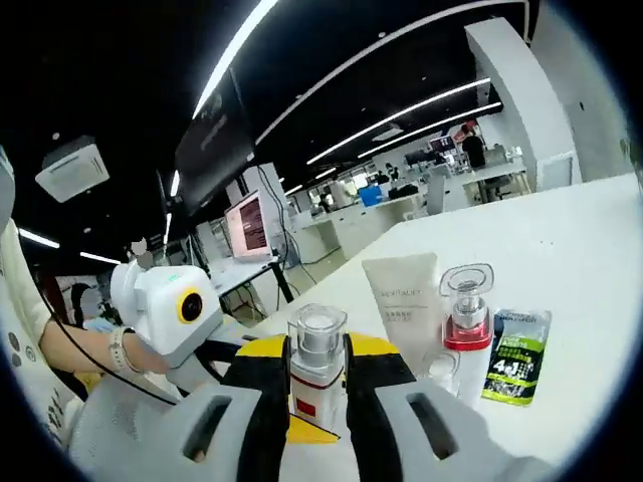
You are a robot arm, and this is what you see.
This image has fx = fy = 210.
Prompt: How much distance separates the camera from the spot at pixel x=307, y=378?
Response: 10 cm

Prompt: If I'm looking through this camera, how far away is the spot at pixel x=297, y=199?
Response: 490 cm

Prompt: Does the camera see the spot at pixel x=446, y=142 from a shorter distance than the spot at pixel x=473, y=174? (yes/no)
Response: No

